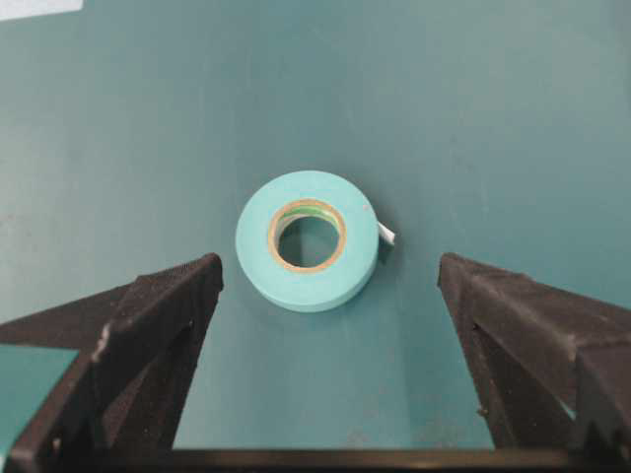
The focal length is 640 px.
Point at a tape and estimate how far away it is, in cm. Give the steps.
Position in the image: (301, 194)
Edge pixels: (235, 235), (377, 247)
Size in the image = sqrt((377 - 235)**2 + (247 - 235)**2) = 143 px
Actual size ~ 5.3 cm
Distance from the camera = focal length * actual size / size in the image = 640 * 5.3 / 143 = 23.7 cm
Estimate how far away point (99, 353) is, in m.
0.09
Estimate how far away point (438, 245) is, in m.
0.24
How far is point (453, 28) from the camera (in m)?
0.28
